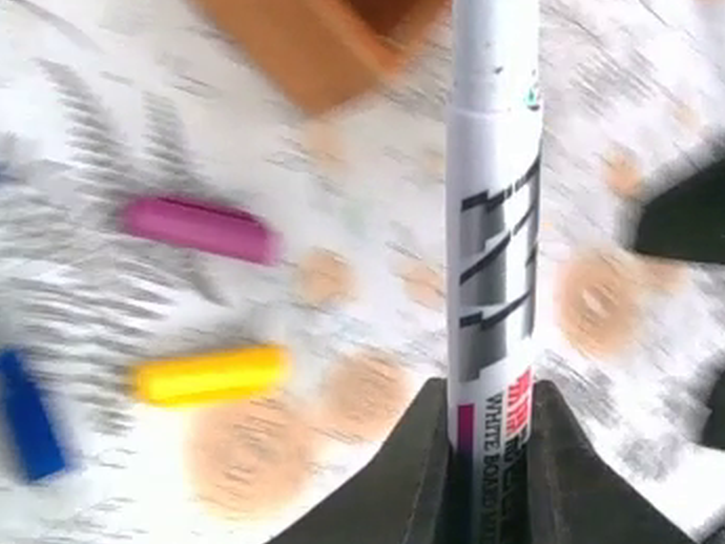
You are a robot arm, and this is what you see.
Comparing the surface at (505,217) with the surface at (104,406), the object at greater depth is the surface at (104,406).
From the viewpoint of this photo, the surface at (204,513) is 26.3 centimeters away.
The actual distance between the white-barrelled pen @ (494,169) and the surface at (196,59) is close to 19.6 centimeters.
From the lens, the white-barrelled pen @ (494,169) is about 9.1 centimeters away.
